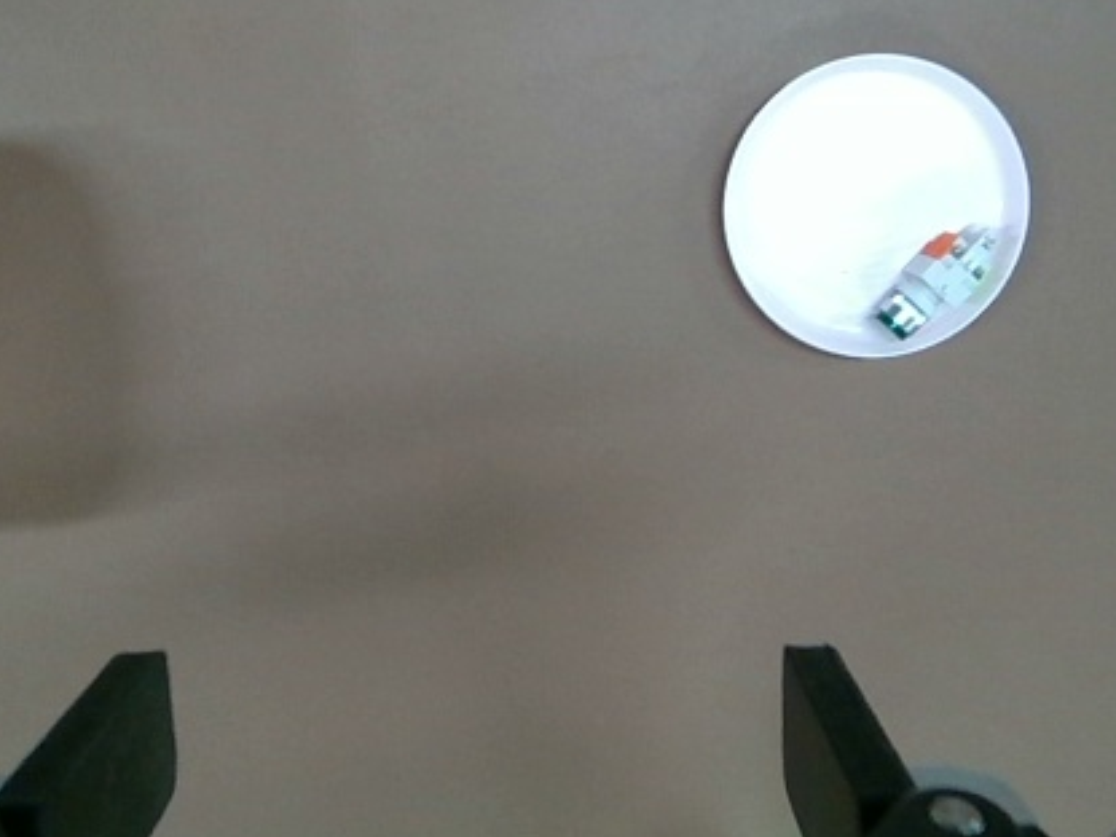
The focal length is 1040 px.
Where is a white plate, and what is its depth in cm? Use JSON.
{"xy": [875, 154], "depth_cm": 64.1}
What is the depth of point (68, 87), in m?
0.658
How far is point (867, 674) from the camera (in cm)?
68.4
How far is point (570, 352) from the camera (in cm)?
66.6
